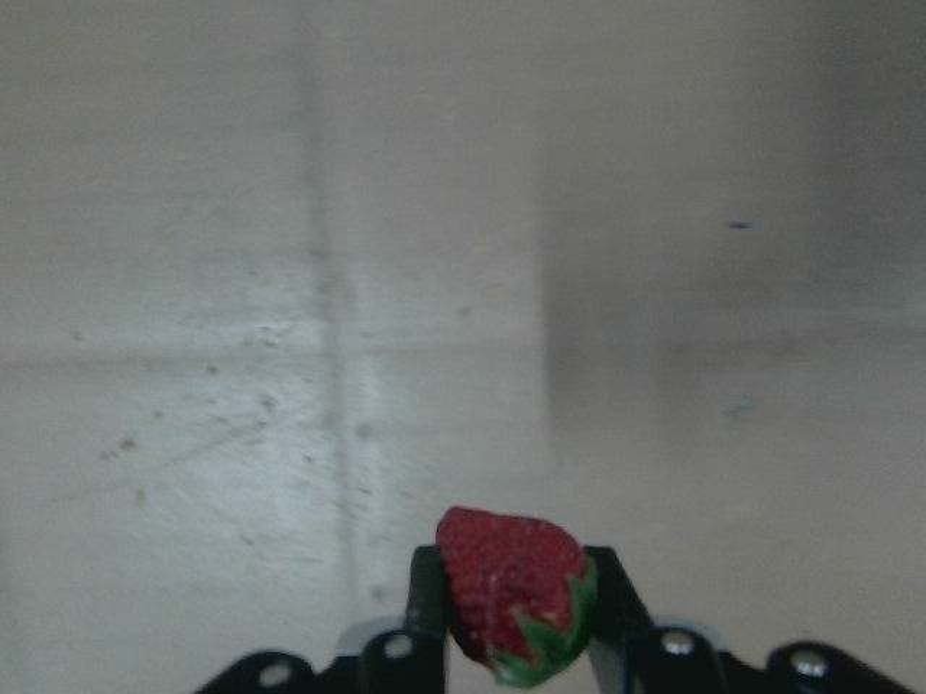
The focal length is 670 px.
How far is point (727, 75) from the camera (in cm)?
20.6
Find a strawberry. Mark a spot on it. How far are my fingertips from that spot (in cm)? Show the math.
Where the fingertips would meet: pixel (516, 590), depth: about 16.0 cm
Strawberry: pixel (523, 579), depth: about 12.9 cm
Forward = object depth - fingertip depth = 12.9 - 16.0 = -3.1 cm
Right of the fingertips: about -0.1 cm
Down from the fingertips: about -1.4 cm
Straight-line distance = sqrt(forward^2 + right^2 + down^2) = sqrt((-3.1)^2 + (-0.1)^2 + (-1.4)^2) = 3.4 cm
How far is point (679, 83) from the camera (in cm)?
20.7
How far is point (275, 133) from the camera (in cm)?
21.5
